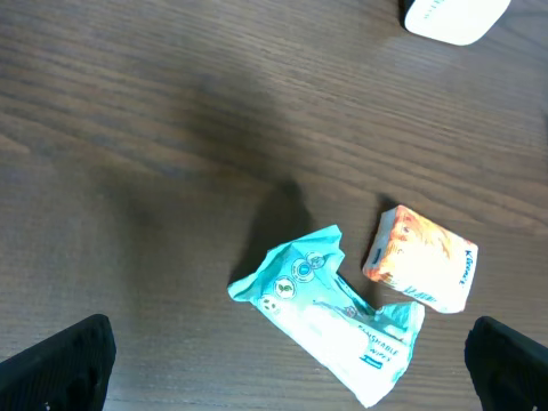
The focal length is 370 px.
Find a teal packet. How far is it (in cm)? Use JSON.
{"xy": [357, 338], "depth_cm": 21.1}
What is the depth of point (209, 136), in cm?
26.4
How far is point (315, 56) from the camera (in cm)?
31.4
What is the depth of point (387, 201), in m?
0.30
